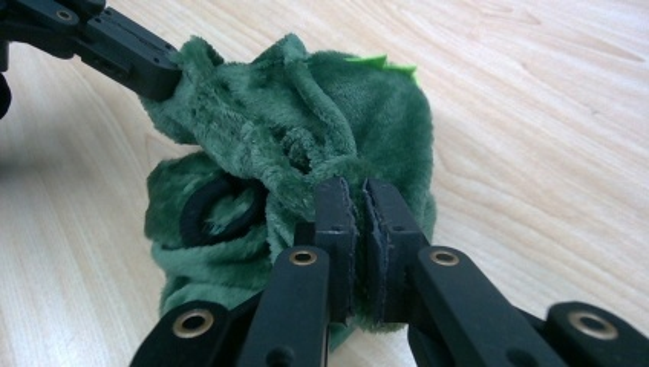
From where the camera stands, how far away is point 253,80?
154mm

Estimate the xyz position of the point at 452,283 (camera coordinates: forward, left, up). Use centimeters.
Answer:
(6.1, -2.4, -1.9)

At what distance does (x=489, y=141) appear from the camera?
0.673 feet

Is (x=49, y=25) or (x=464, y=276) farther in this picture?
(x=49, y=25)

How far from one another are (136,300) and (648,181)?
0.28 metres

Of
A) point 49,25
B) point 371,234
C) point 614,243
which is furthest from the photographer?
point 614,243

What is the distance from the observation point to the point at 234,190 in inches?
6.36

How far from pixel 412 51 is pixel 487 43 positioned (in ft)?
0.19

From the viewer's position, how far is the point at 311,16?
304mm

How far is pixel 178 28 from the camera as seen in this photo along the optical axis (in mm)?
322

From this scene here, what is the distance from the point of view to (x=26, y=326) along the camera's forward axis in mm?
179

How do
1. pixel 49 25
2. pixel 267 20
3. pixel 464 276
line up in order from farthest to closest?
pixel 267 20, pixel 49 25, pixel 464 276

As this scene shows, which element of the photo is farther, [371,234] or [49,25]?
[49,25]

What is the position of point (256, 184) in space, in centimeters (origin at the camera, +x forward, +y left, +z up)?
(15.5, 3.1, -0.1)

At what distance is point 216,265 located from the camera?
0.440 ft

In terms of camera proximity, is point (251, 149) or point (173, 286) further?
point (173, 286)

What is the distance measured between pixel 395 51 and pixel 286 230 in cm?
20.9

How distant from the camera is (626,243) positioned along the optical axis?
16.3 cm

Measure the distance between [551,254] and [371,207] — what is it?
12.7 centimetres

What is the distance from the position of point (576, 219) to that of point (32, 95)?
0.42 m

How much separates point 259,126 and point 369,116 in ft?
0.15

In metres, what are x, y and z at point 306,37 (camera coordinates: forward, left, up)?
(0.287, 0.015, 0.126)

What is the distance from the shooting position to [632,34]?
0.24m
